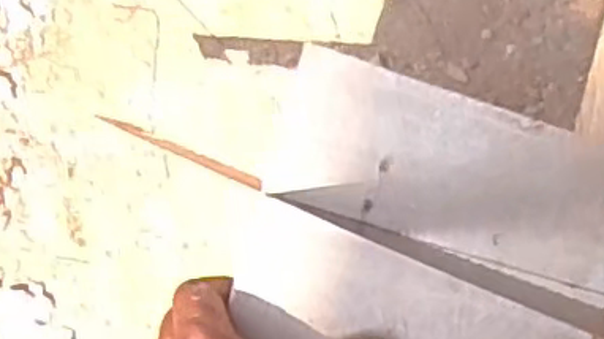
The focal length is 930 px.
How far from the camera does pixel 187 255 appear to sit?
621 mm

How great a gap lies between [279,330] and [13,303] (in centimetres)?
32.6

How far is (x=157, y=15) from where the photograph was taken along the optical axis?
633 mm

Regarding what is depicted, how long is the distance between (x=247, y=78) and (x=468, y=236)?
233mm

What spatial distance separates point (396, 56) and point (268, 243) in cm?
19.3

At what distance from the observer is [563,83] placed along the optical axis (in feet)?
1.779

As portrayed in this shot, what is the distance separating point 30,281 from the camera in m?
0.676

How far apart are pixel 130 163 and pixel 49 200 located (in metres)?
0.077

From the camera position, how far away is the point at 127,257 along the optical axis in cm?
63.8

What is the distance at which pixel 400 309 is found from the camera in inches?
17.09

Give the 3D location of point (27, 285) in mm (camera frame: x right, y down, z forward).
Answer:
(-195, 84, 678)

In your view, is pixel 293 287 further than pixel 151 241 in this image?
No

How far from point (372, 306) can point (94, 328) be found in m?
0.283

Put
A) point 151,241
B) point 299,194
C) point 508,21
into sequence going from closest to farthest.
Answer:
1. point 299,194
2. point 508,21
3. point 151,241

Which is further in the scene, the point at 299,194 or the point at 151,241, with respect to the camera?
the point at 151,241

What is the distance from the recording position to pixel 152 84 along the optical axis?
0.634 metres

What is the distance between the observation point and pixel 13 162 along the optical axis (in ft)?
2.247

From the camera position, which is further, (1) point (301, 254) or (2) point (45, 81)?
(2) point (45, 81)

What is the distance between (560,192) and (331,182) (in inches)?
4.27

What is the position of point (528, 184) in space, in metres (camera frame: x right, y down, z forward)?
(0.106, 0.007, 0.424)

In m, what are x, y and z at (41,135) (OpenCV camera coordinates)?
(-0.183, -0.023, 0.677)

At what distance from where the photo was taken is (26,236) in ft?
2.234

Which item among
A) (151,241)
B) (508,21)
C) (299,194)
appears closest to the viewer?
(299,194)
